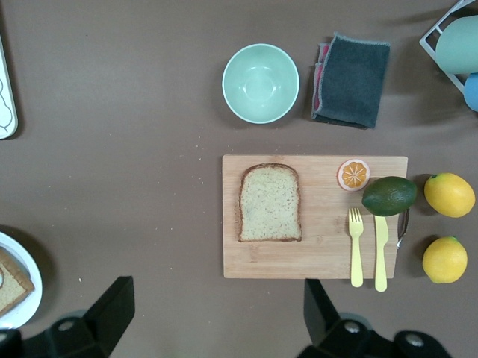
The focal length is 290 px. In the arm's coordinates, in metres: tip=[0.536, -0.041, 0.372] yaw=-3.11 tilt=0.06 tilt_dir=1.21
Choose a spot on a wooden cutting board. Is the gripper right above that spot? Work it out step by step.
Wooden cutting board: pixel (321, 256)
Going straight down, the gripper lands at: (237, 178)
Offset right in the image ~ 0.157 m
Offset up in the image ~ -0.154 m
Image right, in the arm's axes = (cos(yaw), sin(yaw)) = (cos(-3.11), sin(-3.11)) = (-1.000, -0.032)
Image up, in the arm's axes = (-sin(yaw), cos(yaw)) = (0.032, -1.000)
Move = offset right * image right + offset up * image up = 0.157 * (-1.000, -0.032) + (-0.154) * (0.032, -1.000) = (-0.162, 0.149) m
New position = tip + move = (0.536, -0.041) + (-0.162, 0.149) = (0.374, 0.108) m
Length of the move = sqrt((-0.162)**2 + 0.149**2) = 0.220 m
Lined up (within 0.02 m)? 0.220 >= 0.02, so no
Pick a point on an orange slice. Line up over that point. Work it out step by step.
Orange slice: pixel (354, 171)
Going straight down, the gripper lands at: (237, 178)
Offset right in the image ~ 0.207 m
Offset up in the image ~ 0.010 m
Image right, in the arm's axes = (cos(yaw), sin(yaw)) = (cos(-3.11), sin(-3.11)) = (-1.000, -0.032)
Image up, in the arm's axes = (-sin(yaw), cos(yaw)) = (0.032, -1.000)
Move = offset right * image right + offset up * image up = 0.207 * (-1.000, -0.032) + 0.010 * (0.032, -1.000) = (-0.207, -0.017) m
New position = tip + move = (0.536, -0.041) + (-0.207, -0.017) = (0.329, -0.058) m
Length of the move = sqrt((-0.207)**2 + (-0.017)**2) = 0.208 m
Lined up to begin with (within 0.02 m)? 0.208 >= 0.02, so no
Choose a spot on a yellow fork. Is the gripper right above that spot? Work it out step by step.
Yellow fork: pixel (355, 224)
Going straight down, the gripper lands at: (237, 178)
Offset right in the image ~ 0.213 m
Offset up in the image ~ -0.085 m
Image right, in the arm's axes = (cos(yaw), sin(yaw)) = (cos(-3.11), sin(-3.11)) = (-1.000, -0.032)
Image up, in the arm's axes = (-sin(yaw), cos(yaw)) = (0.032, -1.000)
Move = offset right * image right + offset up * image up = 0.213 * (-1.000, -0.032) + (-0.085) * (0.032, -1.000) = (-0.216, 0.078) m
New position = tip + move = (0.536, -0.041) + (-0.216, 0.078) = (0.320, 0.037) m
Length of the move = sqrt((-0.216)**2 + 0.078**2) = 0.230 m
Lined up (within 0.02 m)? 0.230 >= 0.02, so no
